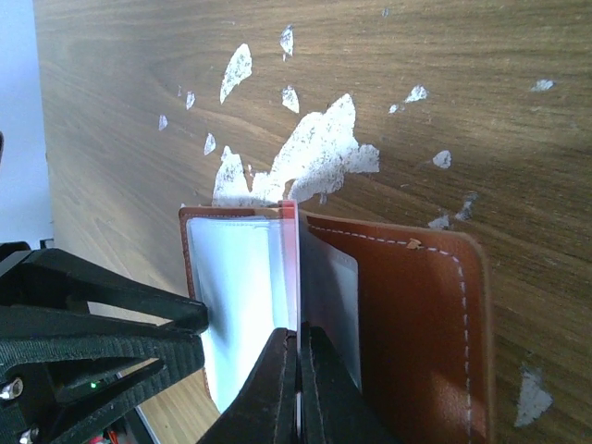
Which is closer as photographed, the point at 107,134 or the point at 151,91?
the point at 151,91

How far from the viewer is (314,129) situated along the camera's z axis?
118 mm

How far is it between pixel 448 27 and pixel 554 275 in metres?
0.060

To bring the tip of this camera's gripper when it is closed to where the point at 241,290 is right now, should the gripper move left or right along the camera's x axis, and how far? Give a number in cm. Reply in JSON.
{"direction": "left", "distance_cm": 2.3}

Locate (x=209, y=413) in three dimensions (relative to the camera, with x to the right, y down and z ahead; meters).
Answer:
(-0.050, 0.109, 0.205)

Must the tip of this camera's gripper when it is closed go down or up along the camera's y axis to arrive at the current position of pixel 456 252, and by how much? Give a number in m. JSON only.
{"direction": "up", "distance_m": 0.026}

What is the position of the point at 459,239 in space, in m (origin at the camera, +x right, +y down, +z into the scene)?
(0.039, 0.004, 0.086)

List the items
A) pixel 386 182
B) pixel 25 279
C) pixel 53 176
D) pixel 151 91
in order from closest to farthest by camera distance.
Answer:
pixel 386 182 → pixel 25 279 → pixel 151 91 → pixel 53 176

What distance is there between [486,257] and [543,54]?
44mm

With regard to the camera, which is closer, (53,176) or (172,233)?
(172,233)

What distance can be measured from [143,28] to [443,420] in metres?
0.231

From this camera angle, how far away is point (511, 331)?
8.2 centimetres

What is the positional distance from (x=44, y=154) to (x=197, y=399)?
0.441 metres

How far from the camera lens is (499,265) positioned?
0.082 meters

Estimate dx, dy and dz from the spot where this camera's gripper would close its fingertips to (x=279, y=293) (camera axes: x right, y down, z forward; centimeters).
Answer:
(-0.7, -0.7, 4.0)

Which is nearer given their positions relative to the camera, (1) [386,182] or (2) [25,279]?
(1) [386,182]

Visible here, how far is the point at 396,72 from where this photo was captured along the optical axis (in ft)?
0.311

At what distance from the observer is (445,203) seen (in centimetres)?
9.0

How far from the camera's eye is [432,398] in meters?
0.096

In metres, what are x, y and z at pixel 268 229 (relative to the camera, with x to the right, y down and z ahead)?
(-0.011, 0.002, 0.136)

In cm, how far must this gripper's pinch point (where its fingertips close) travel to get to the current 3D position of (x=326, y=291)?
2.5

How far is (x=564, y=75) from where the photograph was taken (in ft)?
0.227

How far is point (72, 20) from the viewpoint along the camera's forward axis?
0.979 ft

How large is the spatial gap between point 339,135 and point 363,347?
6.5cm

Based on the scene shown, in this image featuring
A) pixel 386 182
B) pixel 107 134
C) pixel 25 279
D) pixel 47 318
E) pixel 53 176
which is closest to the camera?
pixel 386 182

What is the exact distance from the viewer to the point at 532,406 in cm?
8.1

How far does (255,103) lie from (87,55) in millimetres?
227
